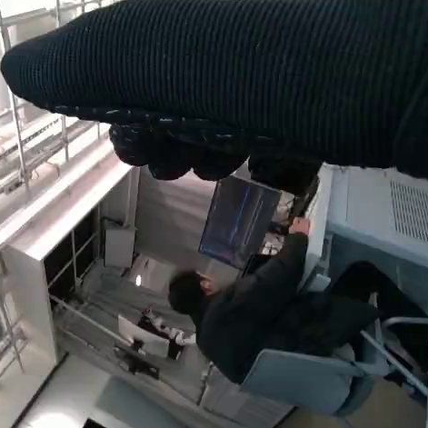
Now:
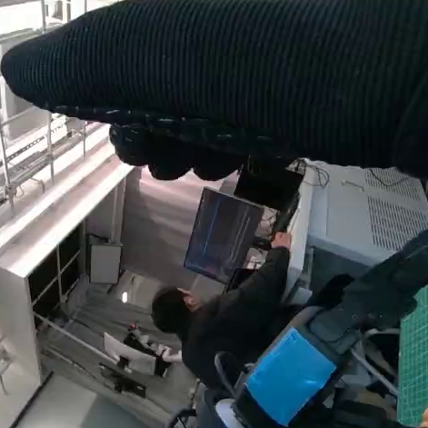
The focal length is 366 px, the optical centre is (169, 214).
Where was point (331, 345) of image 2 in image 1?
moved
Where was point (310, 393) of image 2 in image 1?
moved
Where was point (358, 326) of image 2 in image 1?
moved
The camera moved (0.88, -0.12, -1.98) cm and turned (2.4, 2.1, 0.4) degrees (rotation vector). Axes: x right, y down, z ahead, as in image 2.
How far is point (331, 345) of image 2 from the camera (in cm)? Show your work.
In image 1: it moved, so can't triangulate
Depth by eye ≈ 20.6 cm
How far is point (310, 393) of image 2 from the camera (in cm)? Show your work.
In image 1: it moved, so can't triangulate
Depth by eye ≈ 21.1 cm
